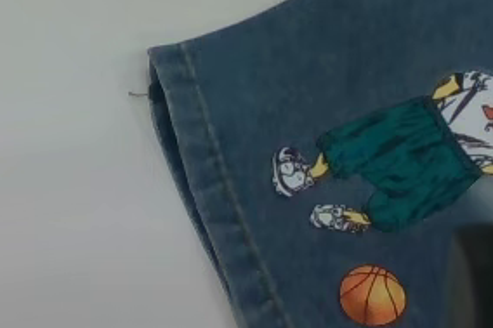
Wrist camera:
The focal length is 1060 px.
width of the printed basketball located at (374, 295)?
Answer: ~28 mm.
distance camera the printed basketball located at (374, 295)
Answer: ~454 mm.
